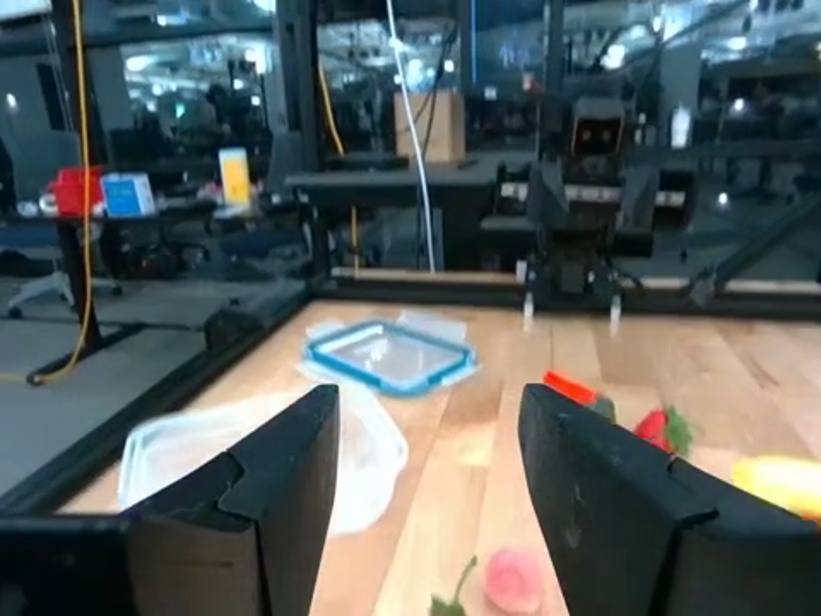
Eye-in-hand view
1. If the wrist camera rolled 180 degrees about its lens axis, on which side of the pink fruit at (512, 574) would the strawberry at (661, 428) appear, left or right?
Left
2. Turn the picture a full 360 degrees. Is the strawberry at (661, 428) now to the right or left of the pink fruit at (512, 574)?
Right
